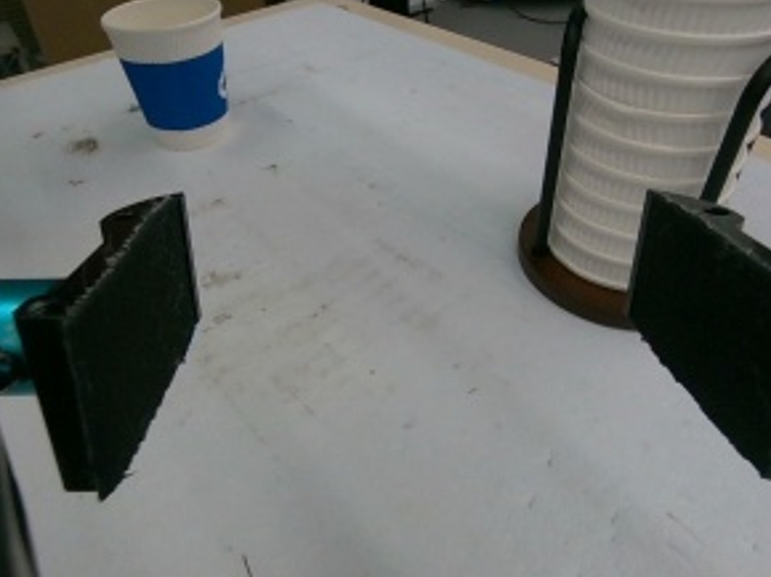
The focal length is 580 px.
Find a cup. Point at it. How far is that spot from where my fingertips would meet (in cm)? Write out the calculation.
Where the fingertips would meet: at (412, 290), depth ≈ 11.2 cm
Cup: at (190, 54), depth ≈ 38.1 cm
Forward = object depth - fingertip depth = 38.1 - 11.2 = 26.9 cm
Right of the fingertips ≈ -12.6 cm
Down from the fingertips ≈ -14.0 cm
Straight-line distance = √(forward² + right² + down²) = √(26.9² + (-12.6)² + (-14.0)²) = 32.8 cm
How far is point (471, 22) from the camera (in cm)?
256.1
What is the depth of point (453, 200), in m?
0.360
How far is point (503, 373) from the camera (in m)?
0.255
